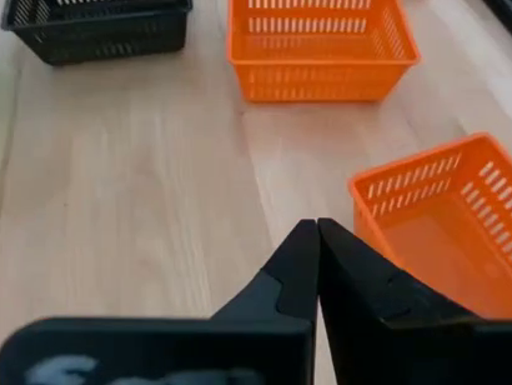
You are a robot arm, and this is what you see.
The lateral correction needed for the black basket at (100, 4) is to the left.
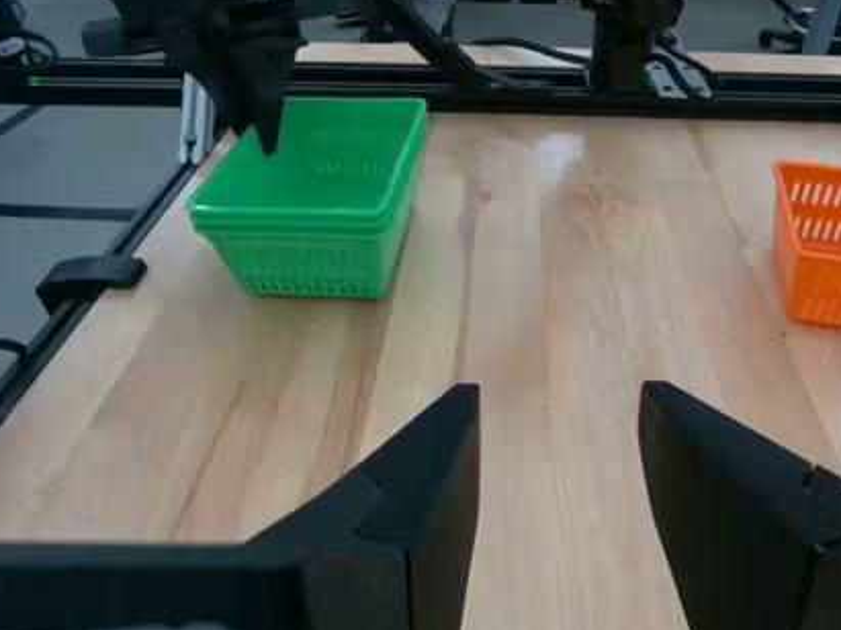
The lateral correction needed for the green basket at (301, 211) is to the left.
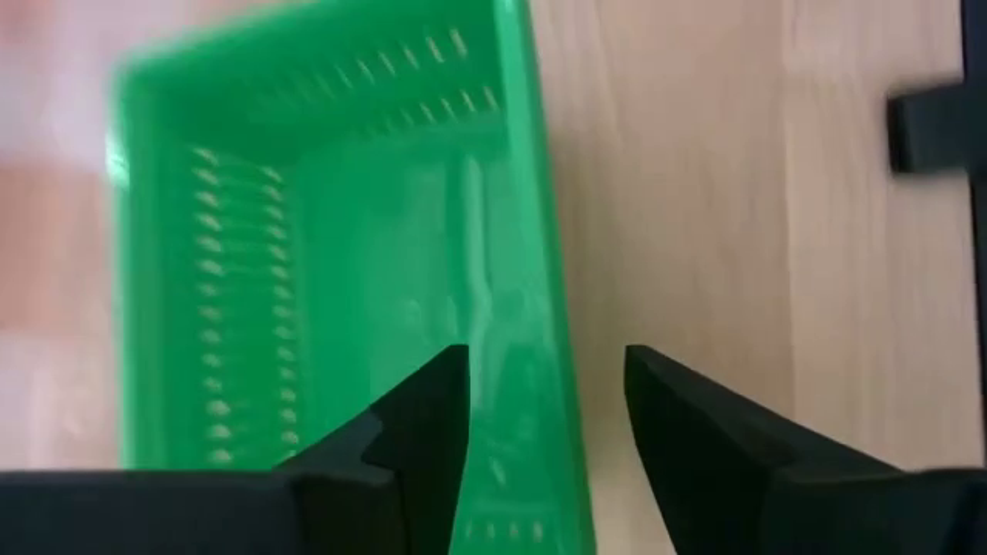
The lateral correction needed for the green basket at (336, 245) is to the left.
